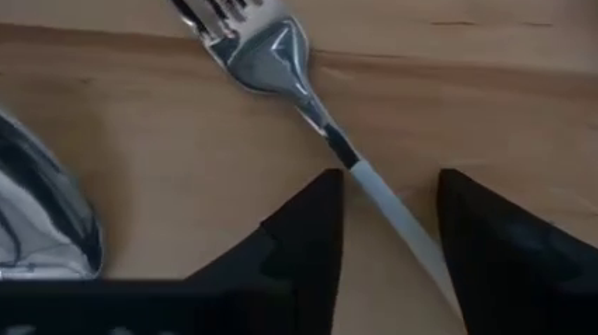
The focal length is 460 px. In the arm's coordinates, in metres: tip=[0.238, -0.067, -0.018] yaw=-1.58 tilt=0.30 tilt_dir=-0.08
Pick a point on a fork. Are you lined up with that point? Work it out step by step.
Fork: pixel (268, 55)
Going straight down, the gripper lands at: (396, 194)
Gap right in the picture ≈ -0.028 m
Gap up in the picture ≈ 0.033 m
Picture right, in the arm's axes = (cos(yaw), sin(yaw)) = (cos(-1.58), sin(-1.58)) = (-0.009, -1.000)
Picture up, in the arm's axes = (-sin(yaw), cos(yaw)) = (1.000, -0.009)
Move = gap right × picture right + gap up × picture up = -0.028 × (-0.009, -1.000) + 0.033 × (1.000, -0.009) = (0.033, 0.028) m
New position = tip + move = (0.238, -0.067) + (0.033, 0.028) = (0.271, -0.039) m
Length of the move = √(0.033² + 0.028²) = 0.043 m
Lined up (within 0.02 m)? 0.043 ≥ 0.02, so no
